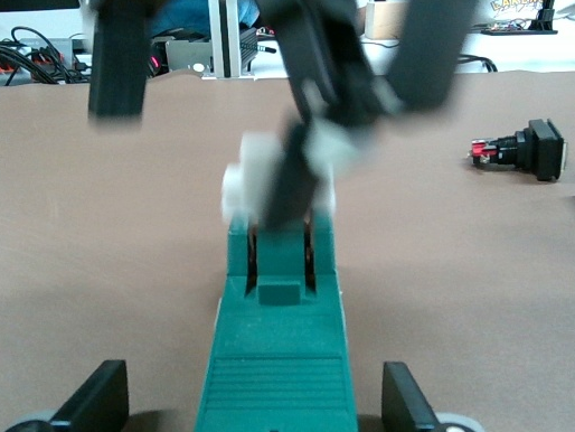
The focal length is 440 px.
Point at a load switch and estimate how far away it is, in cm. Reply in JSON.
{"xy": [280, 369], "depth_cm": 12.6}
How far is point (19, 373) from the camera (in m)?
0.168
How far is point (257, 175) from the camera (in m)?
0.163
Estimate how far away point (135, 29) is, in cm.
18.9
